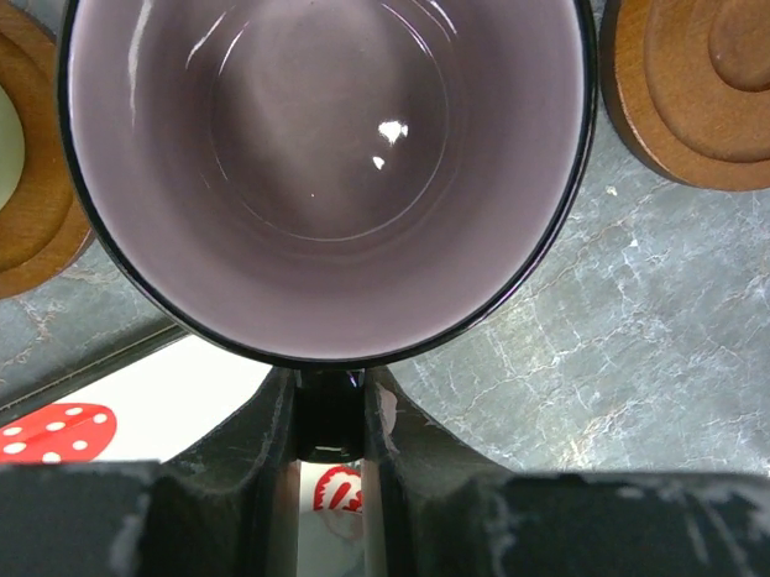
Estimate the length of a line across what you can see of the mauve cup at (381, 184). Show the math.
Real span ~ 8.8 cm
Edges: (76, 184), (577, 184)
Apparent span = 577 - 76 = 501 px
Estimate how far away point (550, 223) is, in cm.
9.7
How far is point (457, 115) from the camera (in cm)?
13.0
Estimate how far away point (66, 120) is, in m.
0.089
